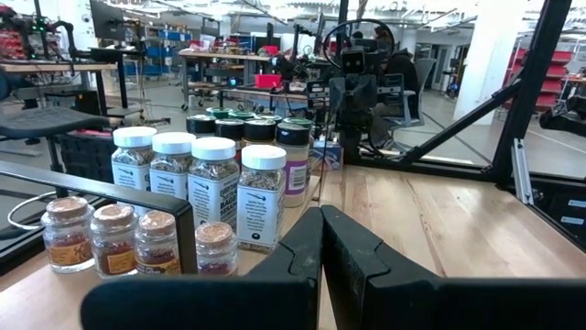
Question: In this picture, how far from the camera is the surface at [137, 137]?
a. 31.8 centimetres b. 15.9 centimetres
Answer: a.

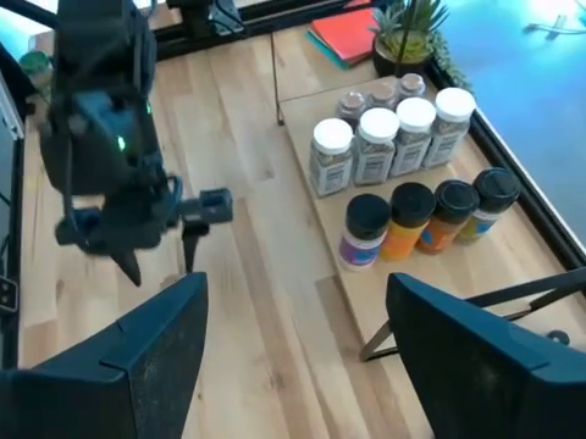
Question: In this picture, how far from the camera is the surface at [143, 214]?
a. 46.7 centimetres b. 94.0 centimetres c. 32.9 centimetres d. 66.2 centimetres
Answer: c.

